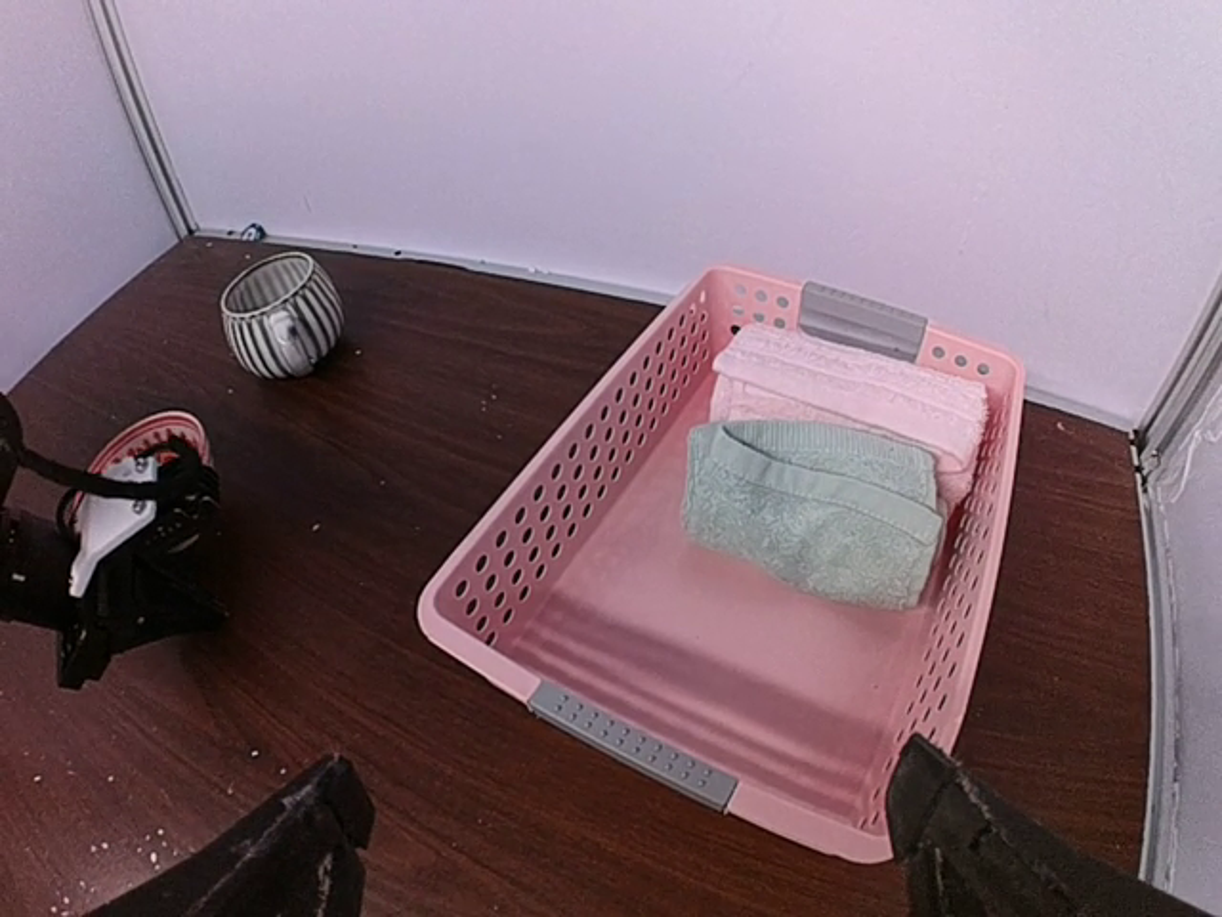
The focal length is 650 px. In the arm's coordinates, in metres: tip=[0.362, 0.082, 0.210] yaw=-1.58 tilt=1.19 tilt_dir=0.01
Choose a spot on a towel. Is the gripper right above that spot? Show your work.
Towel: at (825, 505)
Where the gripper would land: (650, 902)
Error right in the image ≈ 0.091 m
Error up in the image ≈ 0.170 m
Image right, in the arm's axes = (cos(yaw), sin(yaw)) = (cos(-1.58), sin(-1.58)) = (-0.009, -1.000)
Image up, in the arm's axes = (-sin(yaw), cos(yaw)) = (1.000, -0.009)
Move = error right × image right + error up × image up = 0.091 × (-0.009, -1.000) + 0.170 × (1.000, -0.009) = (0.169, -0.093) m
Goal = tip + move = (0.362, 0.082) + (0.169, -0.093) = (0.531, -0.011) m
Length of the move = √(0.169² + (-0.093)²) = 0.193 m
Lined up (within 0.02 m)? 0.193 ≥ 0.02, so no
